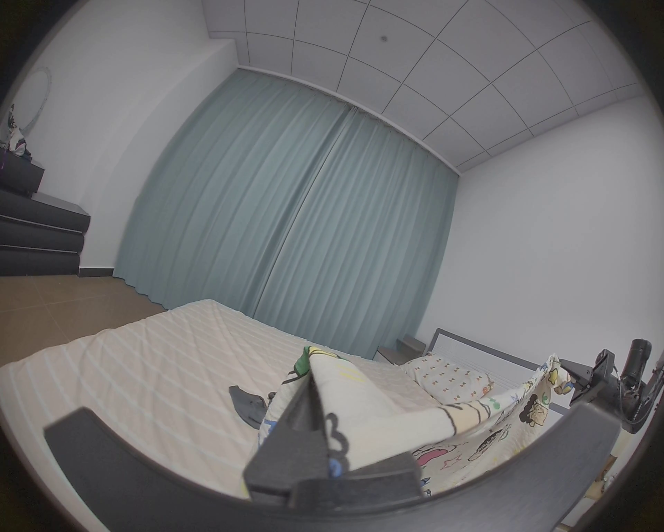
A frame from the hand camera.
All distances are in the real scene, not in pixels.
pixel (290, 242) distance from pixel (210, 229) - 0.75 m
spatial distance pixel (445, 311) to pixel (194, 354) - 1.96 m
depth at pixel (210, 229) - 1.40 m
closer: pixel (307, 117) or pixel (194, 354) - pixel (194, 354)
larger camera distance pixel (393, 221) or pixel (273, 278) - pixel (393, 221)
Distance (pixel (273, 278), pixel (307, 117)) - 1.73 m
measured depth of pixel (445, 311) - 1.57 m
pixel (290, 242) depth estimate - 1.54 m
